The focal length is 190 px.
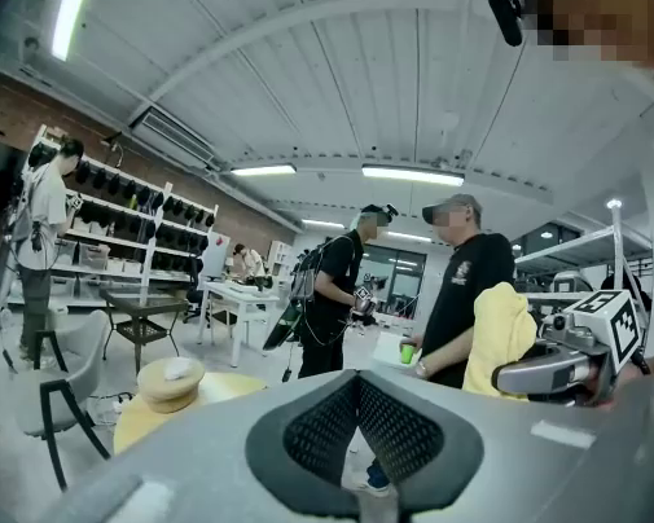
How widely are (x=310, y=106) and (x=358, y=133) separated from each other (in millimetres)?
660

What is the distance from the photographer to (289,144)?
9.062ft

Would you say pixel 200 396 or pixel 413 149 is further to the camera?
pixel 413 149

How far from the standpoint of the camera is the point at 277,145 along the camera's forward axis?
2.845m

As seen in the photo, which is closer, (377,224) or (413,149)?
(377,224)

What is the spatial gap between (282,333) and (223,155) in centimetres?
368.1

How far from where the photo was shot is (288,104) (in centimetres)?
194.2

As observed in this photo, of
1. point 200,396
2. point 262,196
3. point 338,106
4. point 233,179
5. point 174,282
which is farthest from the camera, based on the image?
point 262,196

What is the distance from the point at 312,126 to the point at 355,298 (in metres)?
2.255

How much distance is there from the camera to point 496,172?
185.8 centimetres

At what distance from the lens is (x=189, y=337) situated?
2.315 meters

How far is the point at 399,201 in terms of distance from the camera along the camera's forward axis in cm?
373.0

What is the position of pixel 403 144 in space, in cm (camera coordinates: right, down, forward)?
(90.6, -147.1, 213.2)

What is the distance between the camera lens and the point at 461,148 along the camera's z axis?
5.848 feet

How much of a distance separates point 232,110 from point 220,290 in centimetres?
228.5

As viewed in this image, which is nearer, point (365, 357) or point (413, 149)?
point (413, 149)

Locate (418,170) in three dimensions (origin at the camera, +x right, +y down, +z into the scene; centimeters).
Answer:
(101.4, -105.4, 197.6)

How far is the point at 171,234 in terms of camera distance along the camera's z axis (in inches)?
112.49

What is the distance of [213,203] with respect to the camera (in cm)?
413.9

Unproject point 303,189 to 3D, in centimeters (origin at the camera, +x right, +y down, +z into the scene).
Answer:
(-55.0, -165.2, 442.2)

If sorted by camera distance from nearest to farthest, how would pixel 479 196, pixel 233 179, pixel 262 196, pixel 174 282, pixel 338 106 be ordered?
1. pixel 338 106
2. pixel 479 196
3. pixel 174 282
4. pixel 233 179
5. pixel 262 196

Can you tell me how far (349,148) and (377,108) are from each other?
846 mm

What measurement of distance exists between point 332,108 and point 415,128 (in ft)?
3.060
